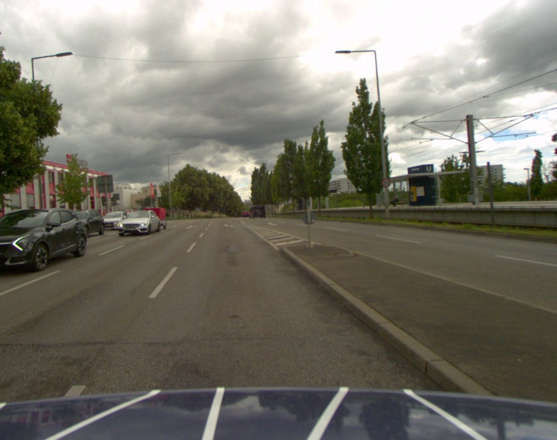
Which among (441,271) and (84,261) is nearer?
(441,271)

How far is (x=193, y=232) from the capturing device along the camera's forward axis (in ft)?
72.8

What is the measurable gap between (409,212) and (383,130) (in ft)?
35.6

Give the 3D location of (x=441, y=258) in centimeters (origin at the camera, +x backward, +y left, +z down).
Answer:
(-1083, -430, 102)

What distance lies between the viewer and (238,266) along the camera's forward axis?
31.9 feet

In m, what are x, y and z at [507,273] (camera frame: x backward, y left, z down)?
(-8.66, -4.71, 1.11)

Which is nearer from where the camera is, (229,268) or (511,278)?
(511,278)

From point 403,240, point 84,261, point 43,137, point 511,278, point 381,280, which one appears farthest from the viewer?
point 43,137

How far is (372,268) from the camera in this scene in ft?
28.0

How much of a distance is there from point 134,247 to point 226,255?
5.04 metres

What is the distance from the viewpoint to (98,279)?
26.4ft

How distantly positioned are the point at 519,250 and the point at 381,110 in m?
14.7

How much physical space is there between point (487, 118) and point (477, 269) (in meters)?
23.0

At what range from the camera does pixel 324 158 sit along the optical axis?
37275 millimetres

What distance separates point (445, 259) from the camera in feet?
34.6

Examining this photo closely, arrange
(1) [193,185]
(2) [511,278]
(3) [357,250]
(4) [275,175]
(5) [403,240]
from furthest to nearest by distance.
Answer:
(1) [193,185] > (4) [275,175] > (5) [403,240] > (3) [357,250] > (2) [511,278]

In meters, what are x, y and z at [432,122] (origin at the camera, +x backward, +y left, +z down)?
(-27.48, -10.53, -6.92)

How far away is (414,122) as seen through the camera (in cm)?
2727

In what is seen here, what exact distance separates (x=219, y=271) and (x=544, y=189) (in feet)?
215

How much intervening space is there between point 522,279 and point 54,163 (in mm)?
46757

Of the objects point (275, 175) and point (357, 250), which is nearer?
point (357, 250)

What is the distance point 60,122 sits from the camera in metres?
16.6

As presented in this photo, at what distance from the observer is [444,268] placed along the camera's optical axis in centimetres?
935
